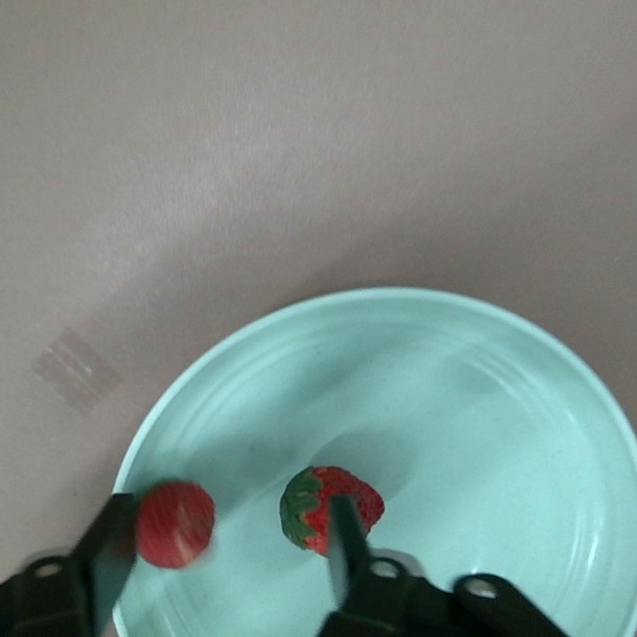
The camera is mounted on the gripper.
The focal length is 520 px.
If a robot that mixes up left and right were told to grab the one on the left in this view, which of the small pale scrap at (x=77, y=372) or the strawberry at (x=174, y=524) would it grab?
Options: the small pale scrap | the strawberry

the strawberry

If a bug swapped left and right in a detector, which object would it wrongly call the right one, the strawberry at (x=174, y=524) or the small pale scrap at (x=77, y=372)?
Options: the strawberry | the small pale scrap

the small pale scrap

